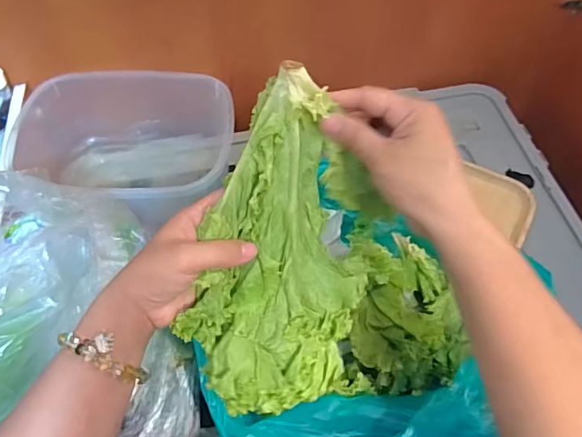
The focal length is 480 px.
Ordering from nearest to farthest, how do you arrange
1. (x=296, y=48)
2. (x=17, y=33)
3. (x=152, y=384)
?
(x=152, y=384) < (x=17, y=33) < (x=296, y=48)

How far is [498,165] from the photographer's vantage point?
0.89m

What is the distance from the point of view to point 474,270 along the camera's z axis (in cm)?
31.2

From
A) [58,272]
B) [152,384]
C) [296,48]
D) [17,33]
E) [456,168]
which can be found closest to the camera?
[456,168]

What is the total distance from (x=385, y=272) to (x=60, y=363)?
1.266 feet

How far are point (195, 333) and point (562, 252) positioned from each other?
0.64 meters

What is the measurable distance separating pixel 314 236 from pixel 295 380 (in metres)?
0.11

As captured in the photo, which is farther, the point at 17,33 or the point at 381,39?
the point at 381,39

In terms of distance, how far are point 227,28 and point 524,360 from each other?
2.227 feet

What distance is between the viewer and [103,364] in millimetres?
326

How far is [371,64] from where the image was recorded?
91.5cm

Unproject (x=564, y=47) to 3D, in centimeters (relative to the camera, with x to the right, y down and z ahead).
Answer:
(50.6, -31.9, 94.7)

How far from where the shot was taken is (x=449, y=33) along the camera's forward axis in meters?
0.91

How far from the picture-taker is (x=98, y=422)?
319mm

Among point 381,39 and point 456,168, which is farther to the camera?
point 381,39

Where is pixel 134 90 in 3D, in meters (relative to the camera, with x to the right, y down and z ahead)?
(-0.290, -0.238, 0.874)

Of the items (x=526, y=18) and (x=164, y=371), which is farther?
(x=526, y=18)

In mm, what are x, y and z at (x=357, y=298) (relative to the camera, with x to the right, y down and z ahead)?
(52, 63, 390)

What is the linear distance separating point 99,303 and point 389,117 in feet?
0.81

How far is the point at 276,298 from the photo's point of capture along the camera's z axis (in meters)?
0.38

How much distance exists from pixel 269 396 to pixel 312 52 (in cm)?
65.6

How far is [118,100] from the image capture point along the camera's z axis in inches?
34.13

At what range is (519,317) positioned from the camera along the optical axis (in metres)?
0.30
